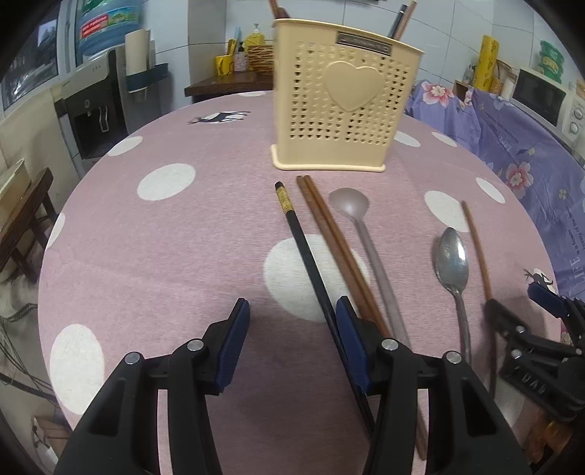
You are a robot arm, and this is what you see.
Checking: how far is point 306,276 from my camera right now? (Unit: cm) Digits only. 14.6
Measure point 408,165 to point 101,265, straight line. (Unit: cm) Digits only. 36.7
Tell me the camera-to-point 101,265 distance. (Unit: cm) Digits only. 13.5
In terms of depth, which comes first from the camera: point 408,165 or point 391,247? point 391,247
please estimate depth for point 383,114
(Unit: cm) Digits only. 18.6
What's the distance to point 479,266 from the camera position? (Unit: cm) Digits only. 16.1
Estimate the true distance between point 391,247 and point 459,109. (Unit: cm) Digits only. 84.8
